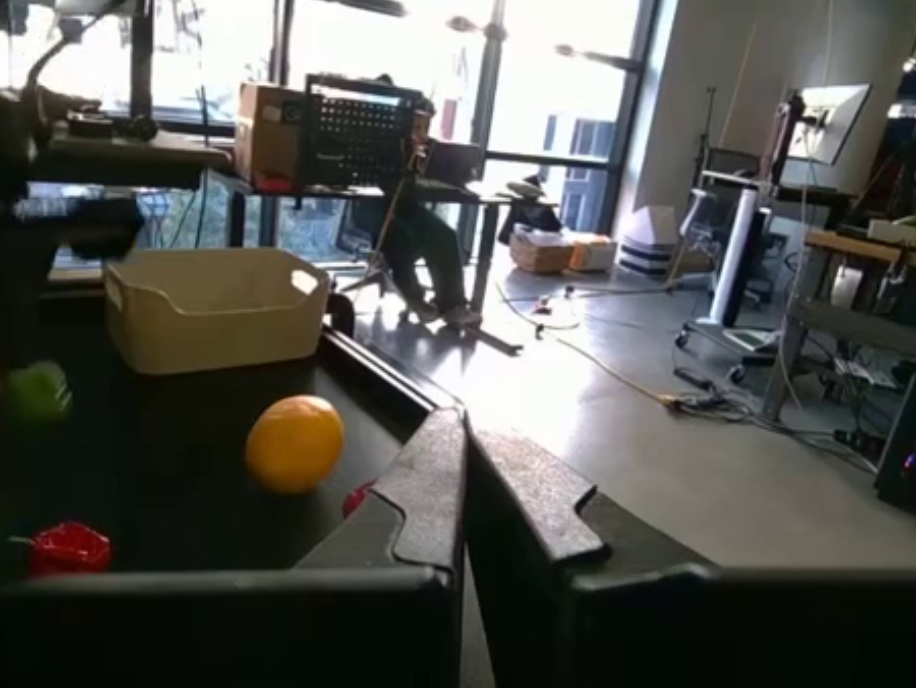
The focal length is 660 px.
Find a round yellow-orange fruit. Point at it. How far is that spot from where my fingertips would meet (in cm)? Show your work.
Where the fingertips would meet: pixel (474, 434), depth ≈ 10.9 cm
Round yellow-orange fruit: pixel (296, 440), depth ≈ 39.8 cm
Forward = object depth - fingertip depth = 39.8 - 10.9 = 28.9 cm
Right of the fingertips ≈ -8.0 cm
Down from the fingertips ≈ 5.3 cm
Total distance = sqrt(forward^2 + right^2 + down^2) = sqrt(28.9^2 + (-8.0)^2 + 5.3^2) = 30.5 cm
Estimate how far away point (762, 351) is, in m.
3.287
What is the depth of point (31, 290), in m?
0.354
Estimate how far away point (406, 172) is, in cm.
259.9
